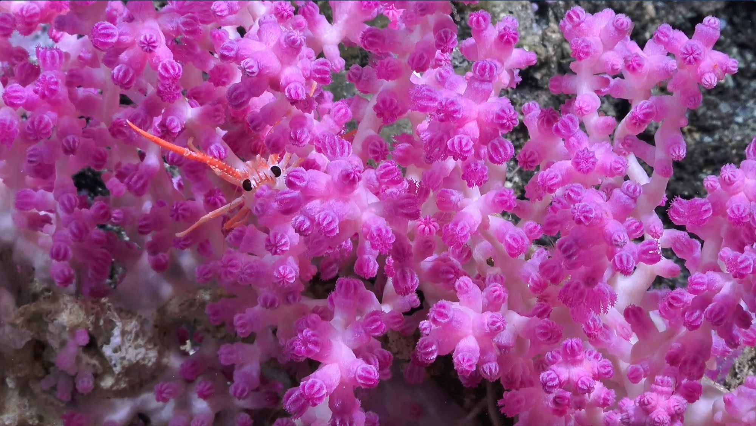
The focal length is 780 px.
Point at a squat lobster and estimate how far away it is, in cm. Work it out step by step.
Position in the image: (227, 174)
Opposite edges: (126, 123), (273, 183)
Apparent span = √((273 − 126)² + (183 − 123)²) = 159 px
Actual span ≈ 5.0 cm
Depth = focal length × actual span / apparent span = 780 × 5.0 / 159 = 24.5 cm
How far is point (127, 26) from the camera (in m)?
0.213
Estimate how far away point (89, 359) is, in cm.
24.9
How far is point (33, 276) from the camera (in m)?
0.253
